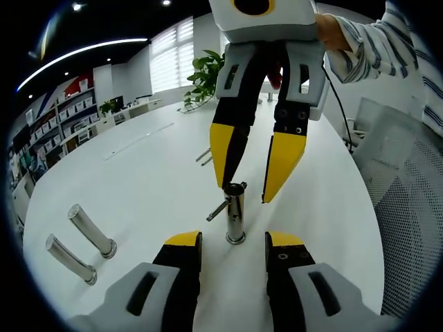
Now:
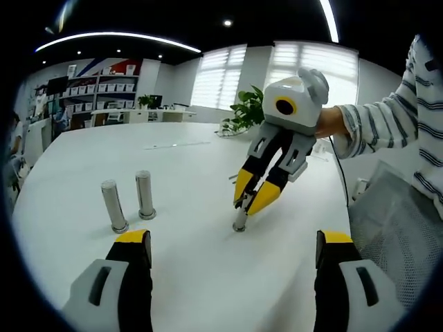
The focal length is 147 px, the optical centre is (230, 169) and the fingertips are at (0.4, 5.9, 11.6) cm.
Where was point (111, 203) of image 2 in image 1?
[62, 257]
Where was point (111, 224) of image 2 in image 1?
[80, 277]
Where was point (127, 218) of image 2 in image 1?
[92, 263]
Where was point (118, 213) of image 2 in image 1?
[77, 265]
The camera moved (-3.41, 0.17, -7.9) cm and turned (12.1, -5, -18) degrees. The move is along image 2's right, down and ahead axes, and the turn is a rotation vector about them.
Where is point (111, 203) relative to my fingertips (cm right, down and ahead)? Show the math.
Same point in image 1: (62, 257)
Lens distortion: too large to triangulate
Estimated depth ≈ 11.7 cm
Right of the camera ≈ -13.0 cm
Down from the camera ≈ 3.7 cm
Offset = (right, down, depth) - fingertips = (-13.0, 3.7, 11.7) - (0.4, 5.9, 11.6) = (-13.4, -2.2, 0.1) cm
Between the fingers? no
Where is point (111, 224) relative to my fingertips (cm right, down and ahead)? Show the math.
Same point in image 1: (80, 277)
Lens distortion: too large to triangulate
Estimated depth ≈ 13.4 cm
Right of the camera ≈ -15.6 cm
Down from the camera ≈ 7.2 cm
Offset = (right, down, depth) - fingertips = (-15.6, 7.2, 13.4) - (0.4, 5.9, 11.6) = (-16.0, 1.3, 1.8) cm
Between the fingers? no
